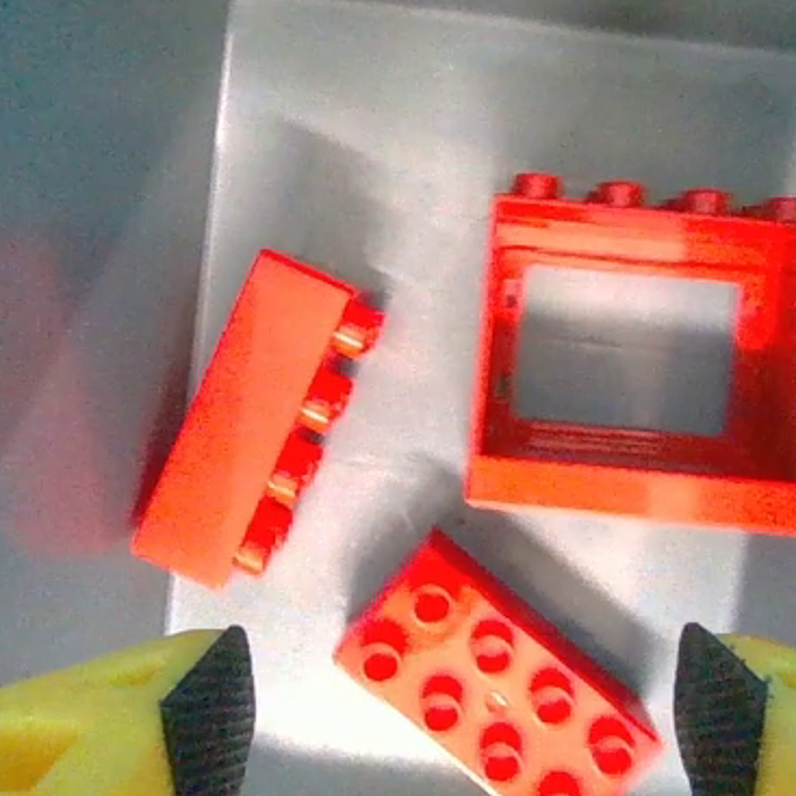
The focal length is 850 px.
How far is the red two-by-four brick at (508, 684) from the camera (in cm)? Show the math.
Real size: about 3.1 cm
Edges: (450, 752), (550, 638)
Size in pixels = sqrt((550 - 450)^2 + (752 - 638)^2) = 152 px
Depth = focal length * real size / size in pixels = 850 * 3.1 / 152 = 17.3 cm
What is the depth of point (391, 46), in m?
0.183
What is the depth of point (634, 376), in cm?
18.8
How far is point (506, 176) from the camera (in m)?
0.185
